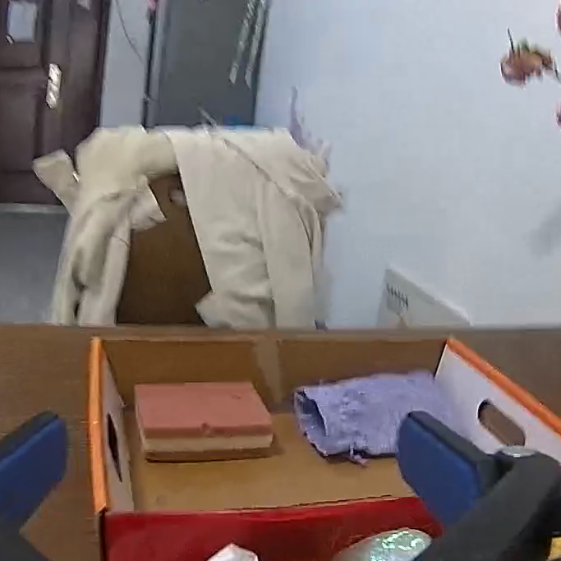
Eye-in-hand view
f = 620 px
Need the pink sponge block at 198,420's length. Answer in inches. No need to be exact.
4 inches

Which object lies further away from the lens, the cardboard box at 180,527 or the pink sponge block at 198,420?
the pink sponge block

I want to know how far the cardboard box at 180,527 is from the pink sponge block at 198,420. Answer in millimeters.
165 millimeters

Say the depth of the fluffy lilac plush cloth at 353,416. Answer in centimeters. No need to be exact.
47 centimeters

